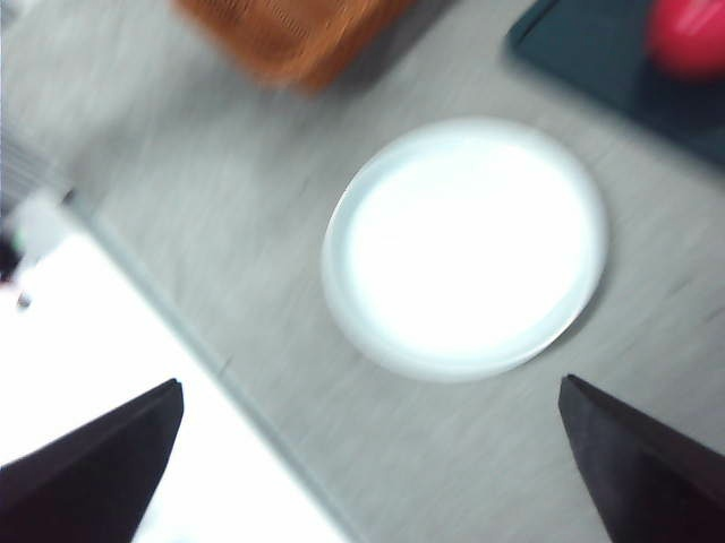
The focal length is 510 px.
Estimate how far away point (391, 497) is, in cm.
32.3
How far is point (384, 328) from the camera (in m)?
0.35
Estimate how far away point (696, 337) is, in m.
0.30
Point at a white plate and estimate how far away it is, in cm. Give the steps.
Position in the image: (465, 251)
Edges: (372, 159), (553, 340)
Size in pixels = sqrt((553 - 372)^2 + (340 - 159)^2) = 256 px
Real size ≈ 18.4 cm
Distance = focal length * real size / size in pixels = 510 * 18.4 / 256 = 36.7 cm
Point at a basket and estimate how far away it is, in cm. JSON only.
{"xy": [280, 39], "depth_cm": 47.5}
